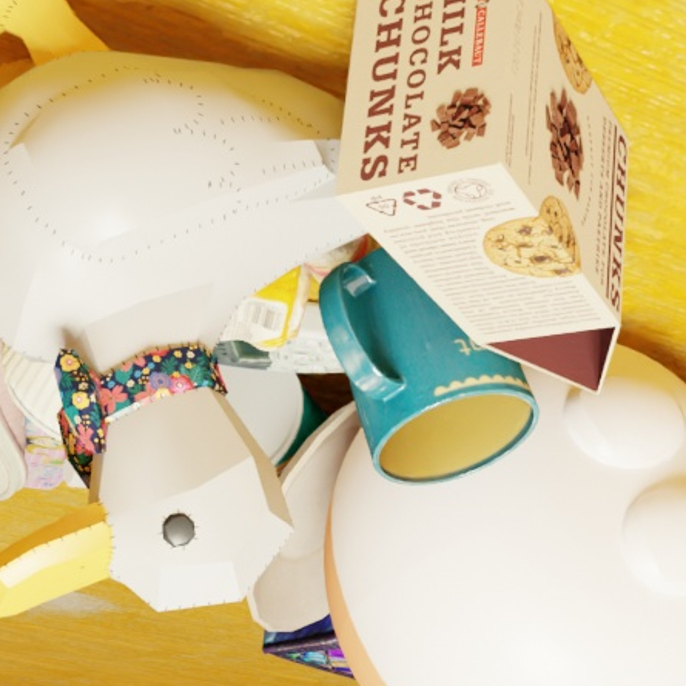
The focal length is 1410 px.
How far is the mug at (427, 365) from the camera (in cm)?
69.4
